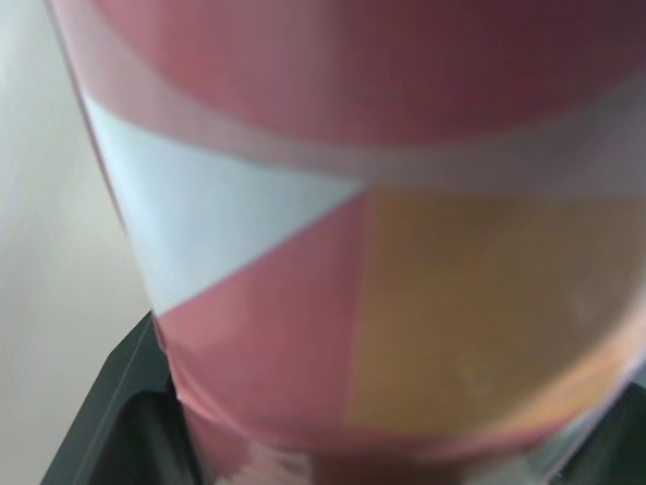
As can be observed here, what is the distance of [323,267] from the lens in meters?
0.055

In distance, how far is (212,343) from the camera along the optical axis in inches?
2.48

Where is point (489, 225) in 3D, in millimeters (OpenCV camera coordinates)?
(21, -2, 54)

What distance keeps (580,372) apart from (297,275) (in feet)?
0.145

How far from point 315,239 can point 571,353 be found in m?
0.041

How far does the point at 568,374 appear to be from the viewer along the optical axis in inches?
2.44

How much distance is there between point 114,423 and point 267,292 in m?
0.028

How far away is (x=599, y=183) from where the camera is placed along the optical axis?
0.058 meters

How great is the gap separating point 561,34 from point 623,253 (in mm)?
32

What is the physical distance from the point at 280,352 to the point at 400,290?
0.060 feet

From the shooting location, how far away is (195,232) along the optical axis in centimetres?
6.3

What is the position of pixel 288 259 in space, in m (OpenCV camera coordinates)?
(-0.005, 0.002, 0.057)

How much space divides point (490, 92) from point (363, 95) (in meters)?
0.015

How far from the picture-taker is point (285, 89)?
52 millimetres

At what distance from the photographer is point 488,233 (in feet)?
0.177

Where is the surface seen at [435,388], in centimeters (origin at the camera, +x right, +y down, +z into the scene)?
(1.5, 1.9, 5.7)

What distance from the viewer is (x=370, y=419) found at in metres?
0.058

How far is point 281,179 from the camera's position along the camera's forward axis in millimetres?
55
